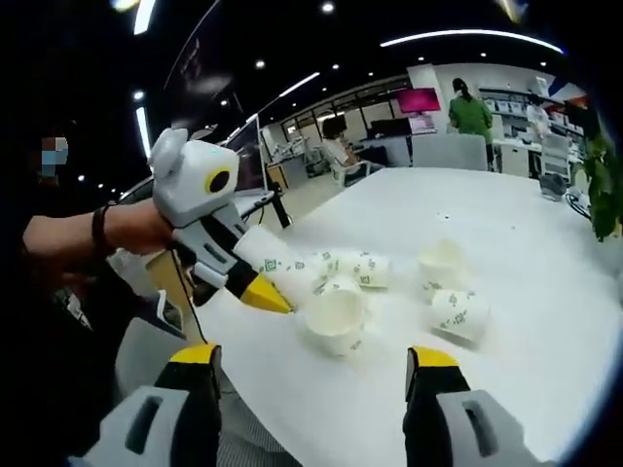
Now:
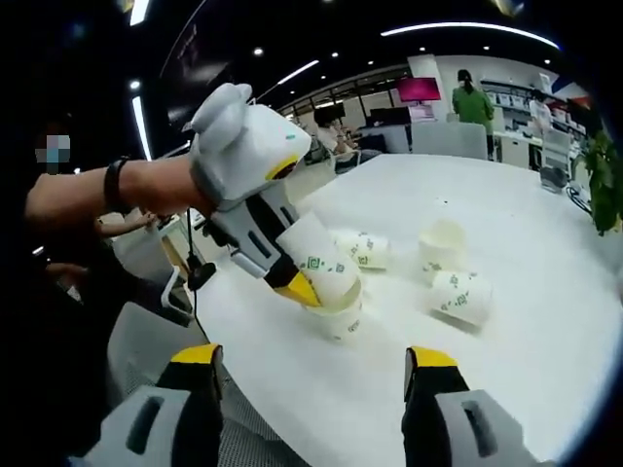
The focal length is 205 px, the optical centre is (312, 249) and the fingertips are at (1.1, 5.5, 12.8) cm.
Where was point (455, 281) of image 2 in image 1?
[453, 300]
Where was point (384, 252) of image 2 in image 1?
[386, 271]
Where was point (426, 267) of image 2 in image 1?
[427, 285]
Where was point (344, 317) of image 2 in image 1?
[346, 336]
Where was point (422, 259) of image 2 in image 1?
[422, 278]
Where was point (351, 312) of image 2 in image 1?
[354, 332]
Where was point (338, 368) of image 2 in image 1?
[340, 384]
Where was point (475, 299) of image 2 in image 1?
[473, 316]
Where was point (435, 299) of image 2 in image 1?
[435, 317]
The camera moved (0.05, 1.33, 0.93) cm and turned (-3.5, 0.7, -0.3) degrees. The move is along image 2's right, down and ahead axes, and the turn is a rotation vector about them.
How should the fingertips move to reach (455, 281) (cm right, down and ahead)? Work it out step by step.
Match in image 1: (453, 300)
Lens distortion: too large to triangulate
Estimated depth ≈ 20.5 cm
Right of the camera ≈ 17.5 cm
Down from the camera ≈ 4.0 cm
Offset = (right, down, depth) - fingertips = (17.5, 4.0, 20.5) - (1.1, 5.5, 12.8) = (16.4, -1.5, 7.7) cm
Between the fingers? no
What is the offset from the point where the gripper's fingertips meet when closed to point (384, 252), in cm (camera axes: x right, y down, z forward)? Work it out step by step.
Match in image 1: (386, 271)
Lens distortion: small
Corrected for the turn = (386, 271) rotated by (3.5, -0.7, 0.3) degrees = (383, 259)
Disparity in y = 259 - 252 = 7 px, too small to triangulate
Estimated depth ≈ 31.6 cm
Right of the camera ≈ 11.7 cm
Down from the camera ≈ 0.5 cm
Offset = (right, down, depth) - fingertips = (11.7, 0.5, 31.6) - (1.1, 5.5, 12.8) = (10.6, -5.0, 18.8) cm
Between the fingers? no
